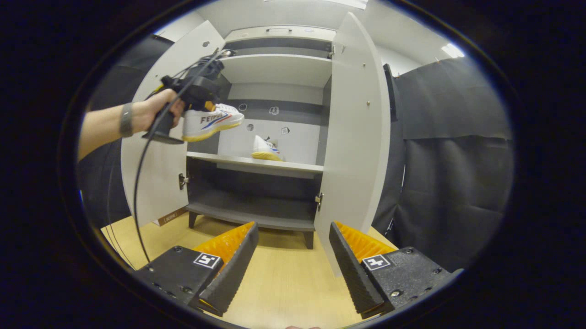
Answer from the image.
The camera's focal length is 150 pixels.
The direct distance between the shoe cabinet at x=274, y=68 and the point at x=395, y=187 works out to 117.2 cm.
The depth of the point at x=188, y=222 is 42.9 cm.
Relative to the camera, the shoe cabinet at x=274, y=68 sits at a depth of 48.9 cm.
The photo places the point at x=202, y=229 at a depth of 45.0 cm.
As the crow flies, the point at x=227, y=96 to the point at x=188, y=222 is 69.9 cm.
